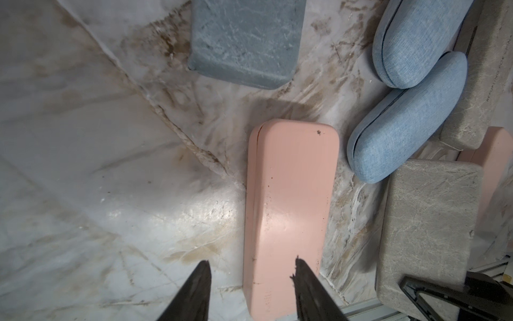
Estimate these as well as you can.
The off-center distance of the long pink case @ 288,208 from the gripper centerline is 3 cm right.
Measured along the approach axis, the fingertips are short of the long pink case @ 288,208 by 5 cm.
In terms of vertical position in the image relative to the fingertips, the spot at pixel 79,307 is further down.
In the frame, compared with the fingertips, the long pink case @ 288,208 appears higher.
